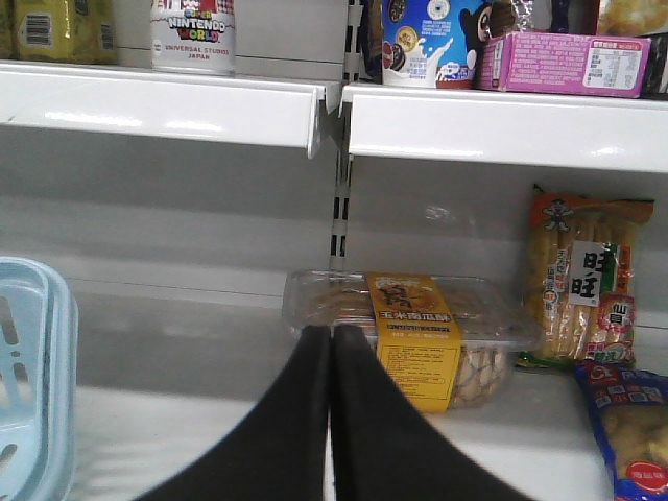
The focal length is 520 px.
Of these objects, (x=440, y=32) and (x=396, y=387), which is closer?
(x=396, y=387)

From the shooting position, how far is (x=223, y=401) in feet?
1.621

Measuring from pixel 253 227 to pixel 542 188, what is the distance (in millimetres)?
352

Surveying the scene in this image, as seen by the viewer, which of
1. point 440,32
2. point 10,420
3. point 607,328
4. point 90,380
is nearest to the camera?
point 440,32

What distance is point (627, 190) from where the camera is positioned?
0.597 metres

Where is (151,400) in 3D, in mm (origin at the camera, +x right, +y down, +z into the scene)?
(-172, 157, 490)

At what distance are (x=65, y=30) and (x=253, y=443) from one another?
520 mm

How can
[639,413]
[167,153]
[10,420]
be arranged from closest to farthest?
1. [10,420]
2. [639,413]
3. [167,153]

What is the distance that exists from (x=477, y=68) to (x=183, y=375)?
0.401 meters

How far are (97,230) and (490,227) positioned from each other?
1.635 feet

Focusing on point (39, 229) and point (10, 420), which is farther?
point (39, 229)

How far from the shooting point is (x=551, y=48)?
311 millimetres

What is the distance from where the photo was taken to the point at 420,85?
36.0 centimetres

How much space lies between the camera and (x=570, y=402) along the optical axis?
1.698 ft

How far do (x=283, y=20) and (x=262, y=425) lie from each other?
0.572 meters

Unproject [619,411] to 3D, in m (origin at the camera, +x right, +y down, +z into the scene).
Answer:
(0.250, 0.156, 0.458)

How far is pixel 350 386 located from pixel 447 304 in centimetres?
43.2

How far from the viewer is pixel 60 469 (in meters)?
0.292

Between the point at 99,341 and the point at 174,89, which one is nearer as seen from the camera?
the point at 174,89

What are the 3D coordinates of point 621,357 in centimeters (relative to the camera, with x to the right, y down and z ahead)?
(30.7, 13.2, 55.7)

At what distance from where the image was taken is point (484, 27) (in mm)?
361

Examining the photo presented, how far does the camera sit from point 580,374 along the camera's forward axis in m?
0.533

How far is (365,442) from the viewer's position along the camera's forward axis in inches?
2.84
